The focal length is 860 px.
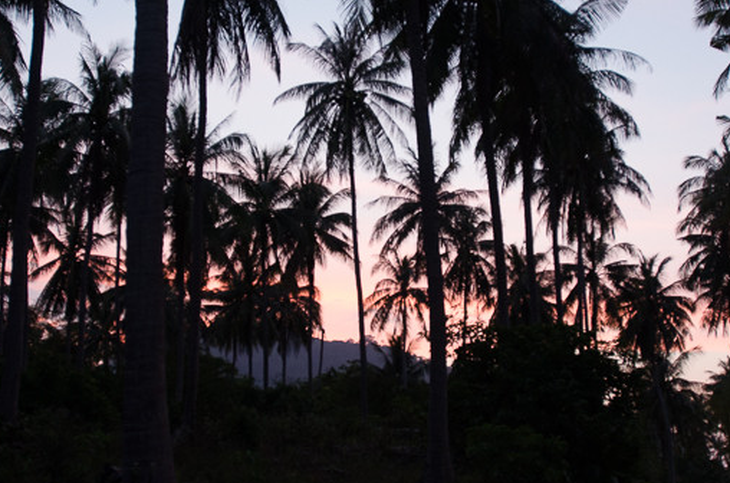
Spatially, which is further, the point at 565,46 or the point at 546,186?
the point at 546,186

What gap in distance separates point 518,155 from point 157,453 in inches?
771

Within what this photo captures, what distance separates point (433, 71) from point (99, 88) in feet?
37.9

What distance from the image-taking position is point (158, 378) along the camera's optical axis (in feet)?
28.1

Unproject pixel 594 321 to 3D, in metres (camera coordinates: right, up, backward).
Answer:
(11.57, -4.02, -43.12)

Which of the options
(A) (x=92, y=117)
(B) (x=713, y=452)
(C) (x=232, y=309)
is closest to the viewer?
(A) (x=92, y=117)

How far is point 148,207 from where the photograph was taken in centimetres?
881

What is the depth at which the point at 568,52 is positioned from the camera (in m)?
21.0

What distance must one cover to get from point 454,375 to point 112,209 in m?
14.2

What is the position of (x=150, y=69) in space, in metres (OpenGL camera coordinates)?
(-2.29, 1.83, -9.12)

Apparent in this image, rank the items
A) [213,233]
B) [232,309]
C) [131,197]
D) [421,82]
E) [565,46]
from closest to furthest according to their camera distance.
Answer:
[131,197] < [421,82] < [565,46] < [213,233] < [232,309]

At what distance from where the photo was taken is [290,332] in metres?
51.5

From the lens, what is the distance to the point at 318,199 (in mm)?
37689

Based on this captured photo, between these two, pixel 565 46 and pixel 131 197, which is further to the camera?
pixel 565 46

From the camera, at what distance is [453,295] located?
42743 mm

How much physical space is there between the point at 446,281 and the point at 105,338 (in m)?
16.2

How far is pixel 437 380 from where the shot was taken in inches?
590

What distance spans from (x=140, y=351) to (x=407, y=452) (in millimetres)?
13489

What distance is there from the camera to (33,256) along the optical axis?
114ft

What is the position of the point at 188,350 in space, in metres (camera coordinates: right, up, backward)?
(-4.70, -2.89, -22.85)

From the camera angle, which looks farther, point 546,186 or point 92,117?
point 546,186

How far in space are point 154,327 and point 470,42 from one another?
1374 centimetres

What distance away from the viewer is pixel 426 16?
16.8 meters
